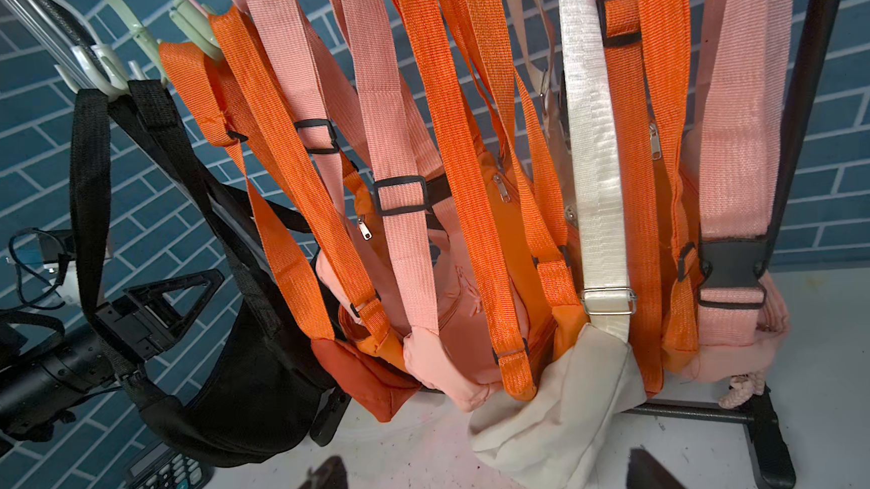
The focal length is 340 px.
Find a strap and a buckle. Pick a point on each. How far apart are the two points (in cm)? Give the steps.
Strap: pixel (609, 296), depth ≈ 25.9 cm
Buckle: pixel (411, 179), depth ≈ 29.7 cm
Gap across the image ≈ 18.4 cm
Depth gap = 29.7 - 25.9 = 3.8 cm
Total distance = √(gap across the image² + depth gap²) = √(18.4² + 3.8²) = 18.8 cm
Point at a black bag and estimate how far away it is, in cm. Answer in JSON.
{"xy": [248, 417], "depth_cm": 43.4}
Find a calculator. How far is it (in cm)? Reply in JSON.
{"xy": [164, 476], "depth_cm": 56.9}
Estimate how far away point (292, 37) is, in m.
0.290
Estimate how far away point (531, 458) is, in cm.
32.5
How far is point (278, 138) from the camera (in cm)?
30.6
